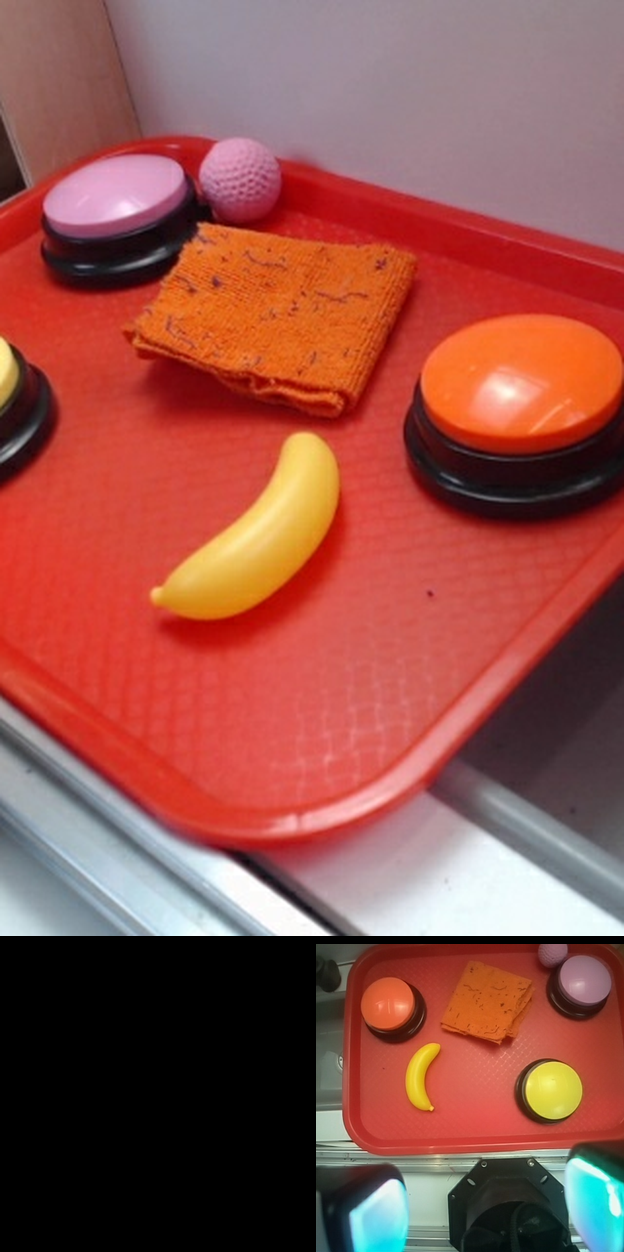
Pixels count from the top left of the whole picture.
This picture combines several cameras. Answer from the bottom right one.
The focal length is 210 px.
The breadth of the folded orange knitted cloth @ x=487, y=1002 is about 101 mm.
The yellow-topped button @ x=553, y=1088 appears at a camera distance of 259 mm.
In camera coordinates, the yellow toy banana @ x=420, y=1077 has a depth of 271 mm.
